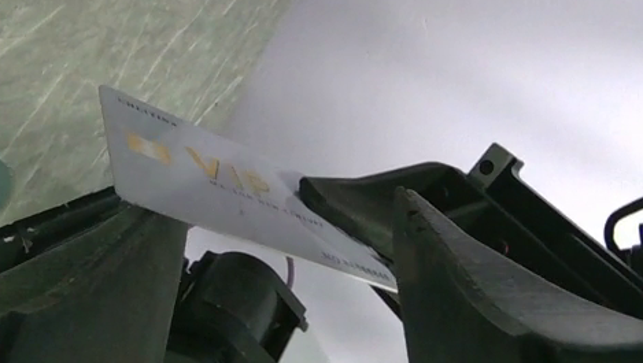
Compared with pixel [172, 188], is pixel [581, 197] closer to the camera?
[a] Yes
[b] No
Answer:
[b] No
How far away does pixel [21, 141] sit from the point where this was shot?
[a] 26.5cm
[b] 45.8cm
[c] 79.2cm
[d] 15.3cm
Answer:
[a] 26.5cm
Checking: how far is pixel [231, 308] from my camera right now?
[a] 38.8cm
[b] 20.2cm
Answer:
[a] 38.8cm
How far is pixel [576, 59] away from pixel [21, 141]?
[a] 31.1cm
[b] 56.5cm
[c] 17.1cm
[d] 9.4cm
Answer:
[b] 56.5cm
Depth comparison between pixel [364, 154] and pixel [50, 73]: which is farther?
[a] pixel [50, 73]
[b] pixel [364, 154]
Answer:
[b] pixel [364, 154]
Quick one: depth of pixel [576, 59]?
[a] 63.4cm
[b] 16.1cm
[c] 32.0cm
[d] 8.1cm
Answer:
[a] 63.4cm
